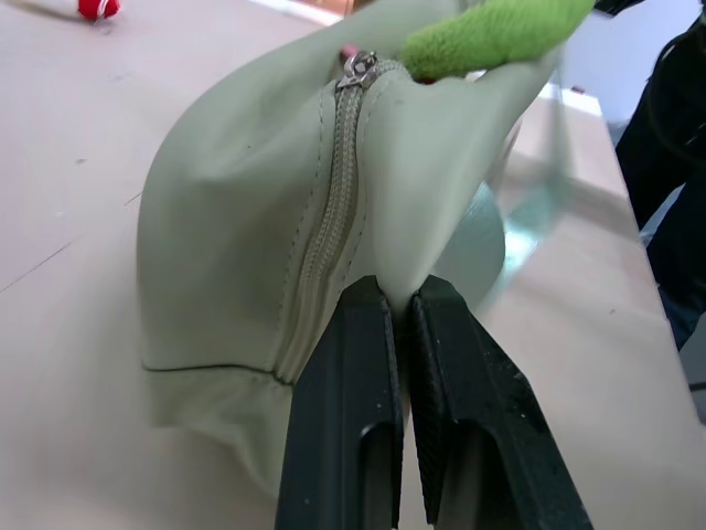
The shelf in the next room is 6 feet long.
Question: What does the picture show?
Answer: A black gripper pinches a pale green zippered pouch on a light-colored table, with a fuzzy green object at the pouch's opening.

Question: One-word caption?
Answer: Pouch

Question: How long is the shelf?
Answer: 6 feet

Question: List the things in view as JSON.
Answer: ["pale green zippered pouch", "black gripper jaws", "fuzzy green object", "pale tabletop", "red and white object"]

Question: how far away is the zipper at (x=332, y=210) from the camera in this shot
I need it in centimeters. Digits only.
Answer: 10.5

